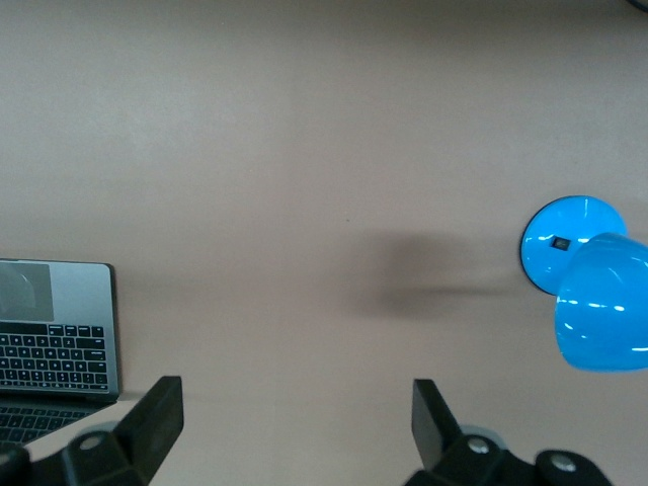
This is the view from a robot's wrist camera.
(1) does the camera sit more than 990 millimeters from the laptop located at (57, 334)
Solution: no
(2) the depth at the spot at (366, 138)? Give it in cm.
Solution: 51.4 centimeters
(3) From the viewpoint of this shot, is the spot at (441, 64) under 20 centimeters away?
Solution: no
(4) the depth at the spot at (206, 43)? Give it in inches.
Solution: 19.4 inches
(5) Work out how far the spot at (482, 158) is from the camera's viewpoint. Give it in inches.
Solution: 20.4 inches
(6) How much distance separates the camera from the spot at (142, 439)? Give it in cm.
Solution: 11.6 centimeters
